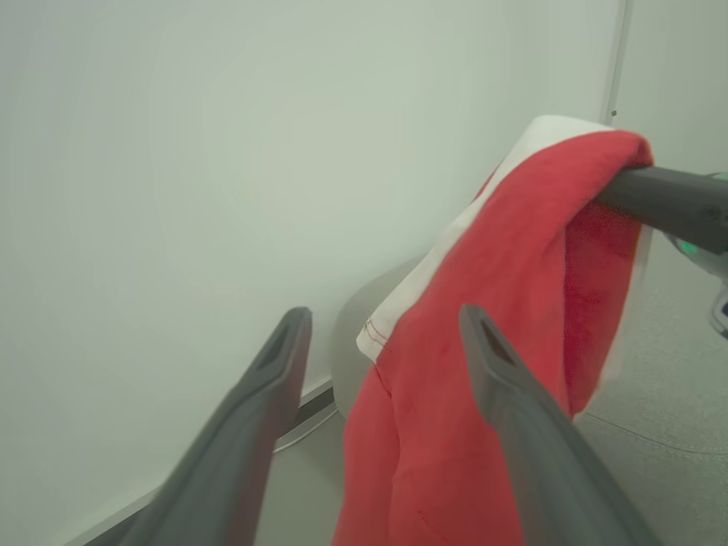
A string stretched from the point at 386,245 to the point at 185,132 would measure 44.5 cm.
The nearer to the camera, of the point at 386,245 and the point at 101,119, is the point at 101,119.
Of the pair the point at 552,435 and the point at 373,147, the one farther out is the point at 373,147.
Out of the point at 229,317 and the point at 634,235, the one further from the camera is the point at 229,317.
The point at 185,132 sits 46.8 cm from the camera.
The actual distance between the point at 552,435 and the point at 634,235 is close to 11.2 cm.
